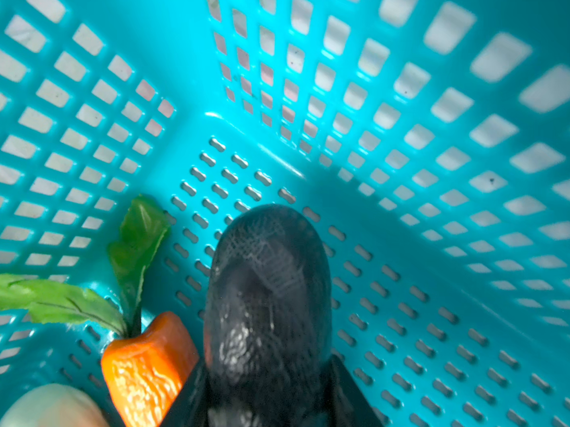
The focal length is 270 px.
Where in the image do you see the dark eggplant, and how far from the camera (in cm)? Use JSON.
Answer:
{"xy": [267, 289], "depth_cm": 6.6}

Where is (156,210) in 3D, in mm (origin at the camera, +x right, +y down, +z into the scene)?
(-69, -1, 140)

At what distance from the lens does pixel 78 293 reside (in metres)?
0.11

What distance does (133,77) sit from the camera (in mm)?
108

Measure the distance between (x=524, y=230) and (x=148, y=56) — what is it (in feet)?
0.47

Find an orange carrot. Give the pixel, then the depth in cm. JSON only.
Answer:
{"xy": [144, 371], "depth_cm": 10.5}

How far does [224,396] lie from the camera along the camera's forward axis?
2.51 inches

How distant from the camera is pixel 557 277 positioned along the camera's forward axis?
9.2 centimetres

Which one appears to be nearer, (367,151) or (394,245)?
(367,151)

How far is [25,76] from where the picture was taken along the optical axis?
3.17 inches

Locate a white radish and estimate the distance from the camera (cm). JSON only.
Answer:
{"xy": [52, 417], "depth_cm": 11.2}

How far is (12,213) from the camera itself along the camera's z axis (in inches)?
3.79

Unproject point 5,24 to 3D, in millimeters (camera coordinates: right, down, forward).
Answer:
(-79, -50, 71)

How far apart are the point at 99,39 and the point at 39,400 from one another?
0.489 feet

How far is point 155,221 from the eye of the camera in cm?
13.8

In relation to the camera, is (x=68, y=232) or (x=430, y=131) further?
(x=68, y=232)

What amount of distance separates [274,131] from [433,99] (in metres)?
0.07

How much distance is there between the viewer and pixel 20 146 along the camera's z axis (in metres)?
0.09
